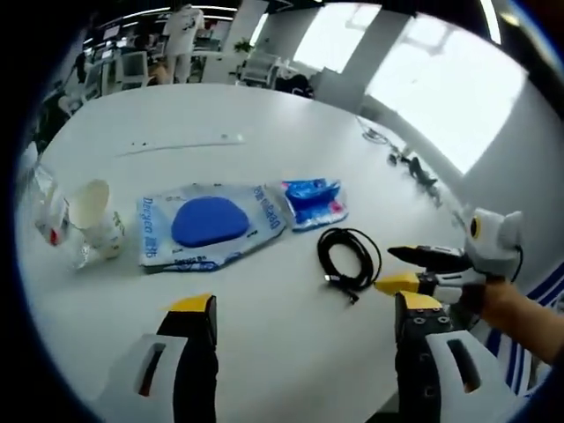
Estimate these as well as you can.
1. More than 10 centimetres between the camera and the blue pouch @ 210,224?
Yes
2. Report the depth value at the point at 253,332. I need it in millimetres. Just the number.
178
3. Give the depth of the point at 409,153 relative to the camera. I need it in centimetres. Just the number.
106.3
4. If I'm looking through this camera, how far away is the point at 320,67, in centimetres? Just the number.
261.8
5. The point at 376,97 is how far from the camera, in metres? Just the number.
1.967
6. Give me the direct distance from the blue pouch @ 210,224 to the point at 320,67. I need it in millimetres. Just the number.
3686
